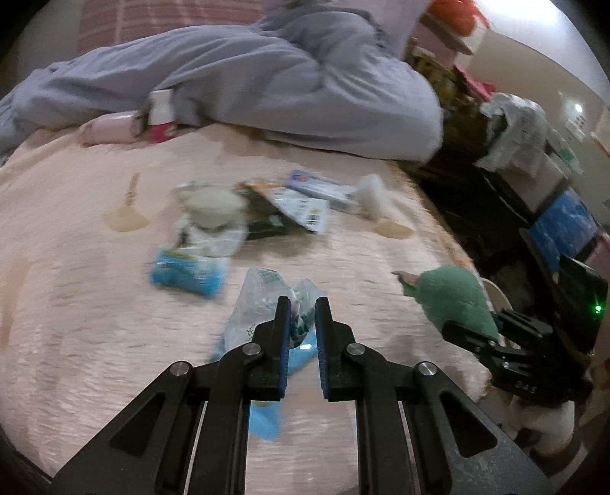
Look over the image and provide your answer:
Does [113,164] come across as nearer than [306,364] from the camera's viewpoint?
No

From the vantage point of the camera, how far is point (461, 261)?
31.9 centimetres

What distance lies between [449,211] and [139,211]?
1650 millimetres

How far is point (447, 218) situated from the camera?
51.60 inches

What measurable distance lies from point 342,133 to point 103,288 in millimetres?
401

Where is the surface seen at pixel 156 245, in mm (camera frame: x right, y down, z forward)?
(-171, -4, 239)

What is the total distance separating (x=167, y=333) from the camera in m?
0.182

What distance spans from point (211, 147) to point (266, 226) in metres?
0.206

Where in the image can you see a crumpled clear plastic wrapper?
(259,304)

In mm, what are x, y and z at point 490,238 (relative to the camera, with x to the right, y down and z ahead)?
(1242, -63, 1172)

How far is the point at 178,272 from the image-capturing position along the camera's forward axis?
0.204 m

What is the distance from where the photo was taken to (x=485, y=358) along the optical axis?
0.122 m

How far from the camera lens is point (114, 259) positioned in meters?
0.207

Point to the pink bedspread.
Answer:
(76,297)

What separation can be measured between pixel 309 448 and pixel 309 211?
27.3 centimetres

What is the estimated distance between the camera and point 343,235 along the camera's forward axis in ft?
1.038

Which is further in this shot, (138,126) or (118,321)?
(138,126)

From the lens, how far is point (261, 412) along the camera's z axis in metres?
0.136
